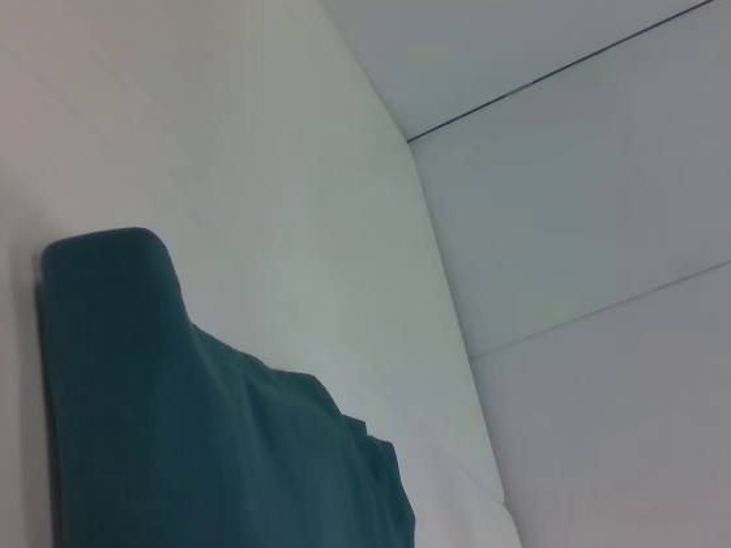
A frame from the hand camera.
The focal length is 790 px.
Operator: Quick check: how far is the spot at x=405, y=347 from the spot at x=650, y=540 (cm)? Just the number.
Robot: 33.8
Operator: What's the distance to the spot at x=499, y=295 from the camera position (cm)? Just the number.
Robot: 103.5
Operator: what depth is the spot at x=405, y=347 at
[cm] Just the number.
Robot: 73.4
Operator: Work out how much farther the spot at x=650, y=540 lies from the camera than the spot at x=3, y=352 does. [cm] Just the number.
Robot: 56.3
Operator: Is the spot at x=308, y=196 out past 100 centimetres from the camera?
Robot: nope
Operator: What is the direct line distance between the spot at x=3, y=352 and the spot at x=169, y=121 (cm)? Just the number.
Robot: 21.6
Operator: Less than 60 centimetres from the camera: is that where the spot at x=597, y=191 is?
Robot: nope
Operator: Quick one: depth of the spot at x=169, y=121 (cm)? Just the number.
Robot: 44.5
